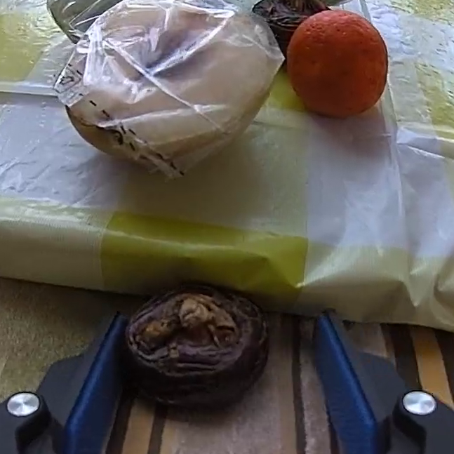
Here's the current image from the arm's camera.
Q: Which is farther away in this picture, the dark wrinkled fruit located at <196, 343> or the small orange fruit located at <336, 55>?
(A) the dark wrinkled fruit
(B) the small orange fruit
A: B
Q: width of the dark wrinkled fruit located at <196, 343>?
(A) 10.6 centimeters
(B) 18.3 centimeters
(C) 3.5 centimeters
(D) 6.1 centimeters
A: C
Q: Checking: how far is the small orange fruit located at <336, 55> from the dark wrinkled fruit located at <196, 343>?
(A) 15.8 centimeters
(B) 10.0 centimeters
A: B
